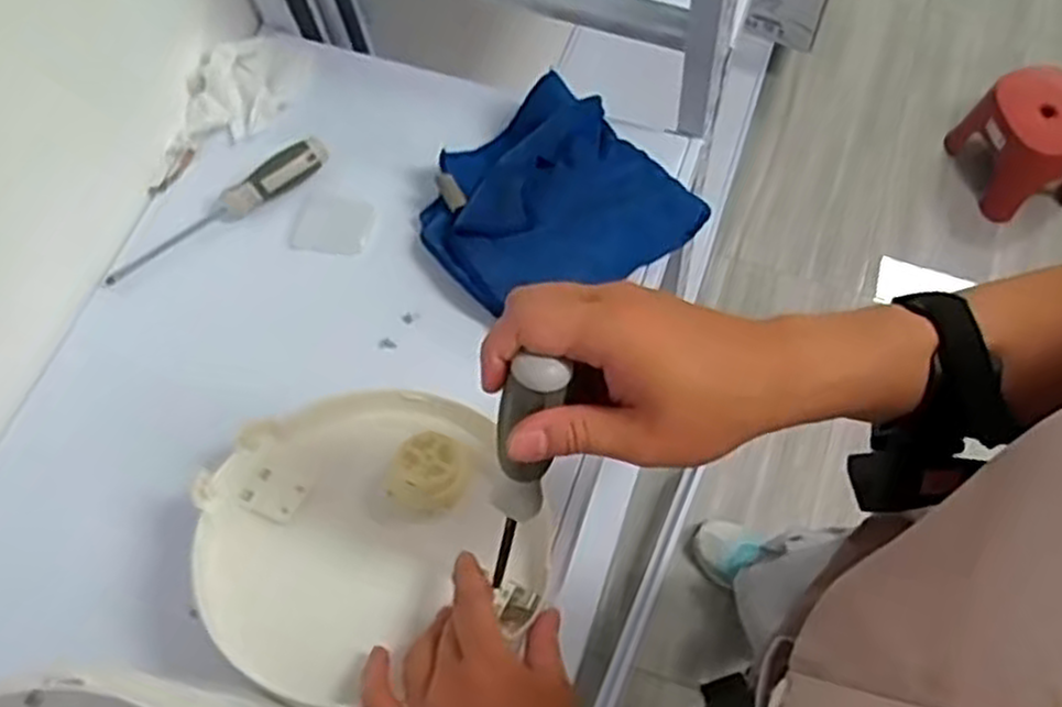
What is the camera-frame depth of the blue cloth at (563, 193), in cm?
65.4
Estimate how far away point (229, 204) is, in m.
0.651
